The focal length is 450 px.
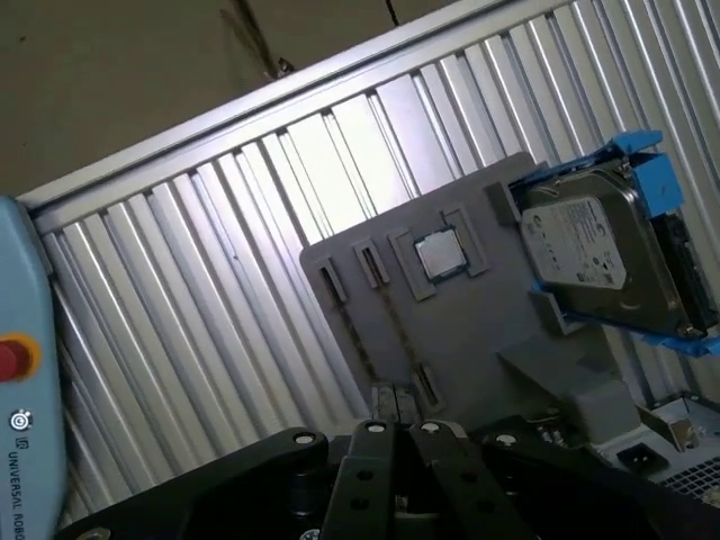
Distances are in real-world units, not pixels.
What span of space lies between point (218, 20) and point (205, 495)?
4.093ft

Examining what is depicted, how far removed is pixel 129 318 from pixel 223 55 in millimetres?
941

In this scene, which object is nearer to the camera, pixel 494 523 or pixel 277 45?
pixel 494 523

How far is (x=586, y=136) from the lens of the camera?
36.5 cm

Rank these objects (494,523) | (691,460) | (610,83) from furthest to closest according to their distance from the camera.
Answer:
(610,83) → (691,460) → (494,523)

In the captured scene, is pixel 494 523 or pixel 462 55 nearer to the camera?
pixel 494 523

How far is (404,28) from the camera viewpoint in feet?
1.156

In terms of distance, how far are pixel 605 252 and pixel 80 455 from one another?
16.88 inches

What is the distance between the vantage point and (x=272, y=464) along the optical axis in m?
0.098

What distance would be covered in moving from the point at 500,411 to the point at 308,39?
3.376 ft

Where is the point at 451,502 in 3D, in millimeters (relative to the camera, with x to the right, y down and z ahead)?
(16, 40, 78)

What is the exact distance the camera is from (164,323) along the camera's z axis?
0.366 meters

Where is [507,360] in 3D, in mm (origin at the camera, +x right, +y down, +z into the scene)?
(115, 66, 346)

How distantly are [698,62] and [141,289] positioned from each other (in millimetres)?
495

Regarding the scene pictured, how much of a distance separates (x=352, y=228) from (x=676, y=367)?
0.305m

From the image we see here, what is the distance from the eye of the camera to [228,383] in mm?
371

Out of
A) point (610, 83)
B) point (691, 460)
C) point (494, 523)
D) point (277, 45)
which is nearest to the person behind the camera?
point (494, 523)

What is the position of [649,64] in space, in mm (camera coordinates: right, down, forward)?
(238, -174, 362)

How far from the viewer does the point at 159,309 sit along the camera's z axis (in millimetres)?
365

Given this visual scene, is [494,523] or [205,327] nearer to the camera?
[494,523]

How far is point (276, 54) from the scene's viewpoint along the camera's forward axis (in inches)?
42.77

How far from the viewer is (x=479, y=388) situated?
36.9 centimetres

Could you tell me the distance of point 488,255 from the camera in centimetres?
36.0
